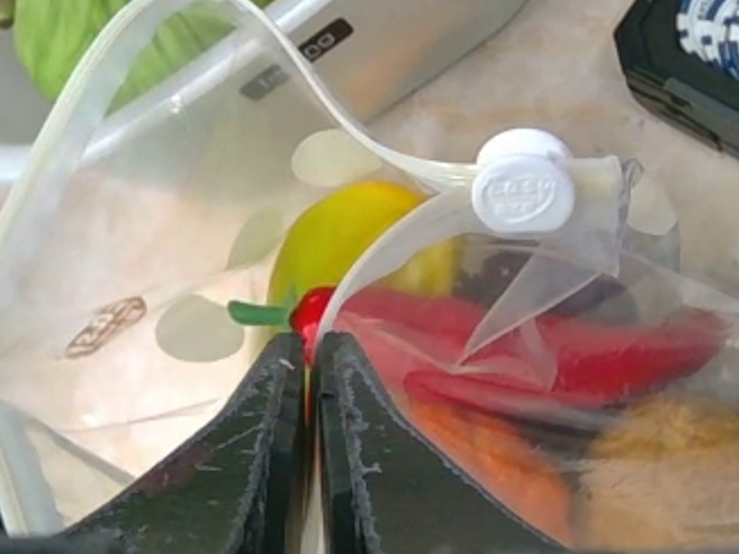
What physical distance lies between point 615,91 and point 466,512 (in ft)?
1.12

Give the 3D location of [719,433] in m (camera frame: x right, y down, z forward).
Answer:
(0.102, 0.045, 0.292)

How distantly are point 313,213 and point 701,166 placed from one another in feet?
0.55

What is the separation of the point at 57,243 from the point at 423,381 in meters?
0.11

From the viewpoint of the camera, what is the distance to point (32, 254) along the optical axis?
0.824 feet

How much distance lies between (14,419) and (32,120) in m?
0.17

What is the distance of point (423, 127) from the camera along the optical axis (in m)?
0.43

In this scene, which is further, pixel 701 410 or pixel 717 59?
pixel 717 59

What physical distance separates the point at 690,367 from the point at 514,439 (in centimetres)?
6.7

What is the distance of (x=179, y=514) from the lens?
82mm

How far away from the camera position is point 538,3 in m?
0.42

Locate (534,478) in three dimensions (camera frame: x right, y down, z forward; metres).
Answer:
(0.047, 0.057, 0.285)

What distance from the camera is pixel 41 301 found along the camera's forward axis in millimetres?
256

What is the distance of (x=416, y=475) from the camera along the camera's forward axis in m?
0.09

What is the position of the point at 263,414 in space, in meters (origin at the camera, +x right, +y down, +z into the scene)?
(-0.012, 0.015, 0.108)

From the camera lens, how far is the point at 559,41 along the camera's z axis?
1.351 feet

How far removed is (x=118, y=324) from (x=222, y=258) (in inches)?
1.84

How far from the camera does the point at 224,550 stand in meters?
0.07

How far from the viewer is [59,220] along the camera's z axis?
259 millimetres

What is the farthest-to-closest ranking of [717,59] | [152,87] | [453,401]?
[717,59], [152,87], [453,401]

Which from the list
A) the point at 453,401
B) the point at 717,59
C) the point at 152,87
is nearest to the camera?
the point at 453,401
